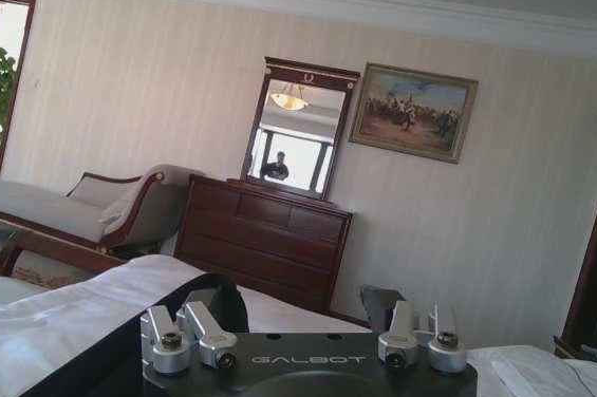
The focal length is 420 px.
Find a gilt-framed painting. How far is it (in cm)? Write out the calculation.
Pixel: (411, 112)
Edge pixels: (359, 100), (467, 122)
Span in the image = sqrt((467 - 359)^2 + (122 - 100)^2) = 110 px
True span ≈ 79.4 cm
Depth = focal length * true span / span in the image = 420 * 79.4 / 110 = 303.2 cm
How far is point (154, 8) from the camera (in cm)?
355.8
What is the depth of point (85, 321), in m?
0.819
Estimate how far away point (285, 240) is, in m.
2.814
